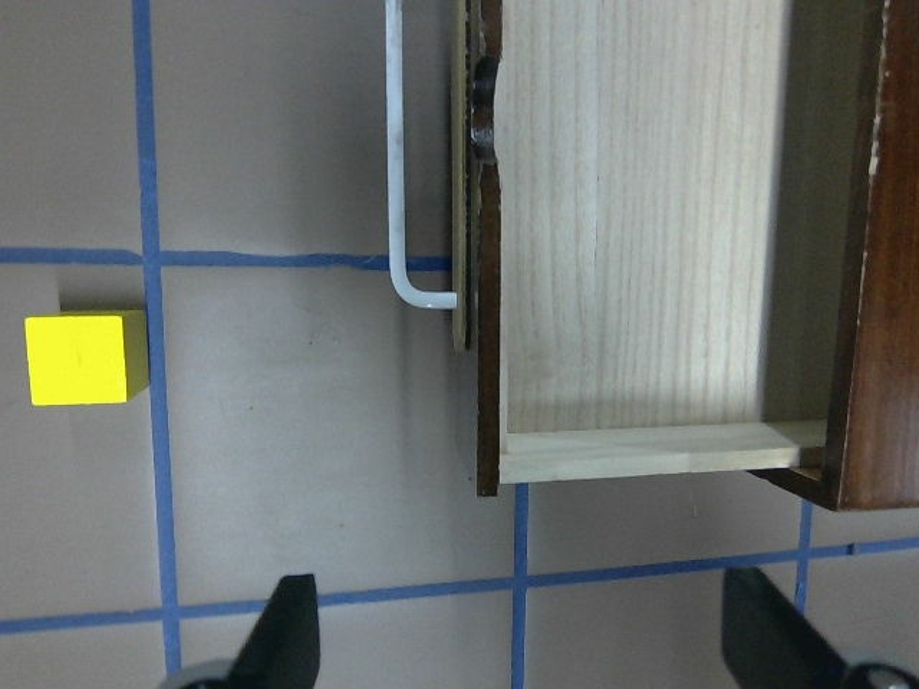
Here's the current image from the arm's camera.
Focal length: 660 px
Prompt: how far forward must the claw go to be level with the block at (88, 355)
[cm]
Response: 22.1cm

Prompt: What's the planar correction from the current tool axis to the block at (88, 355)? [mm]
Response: left by 226mm, up by 30mm

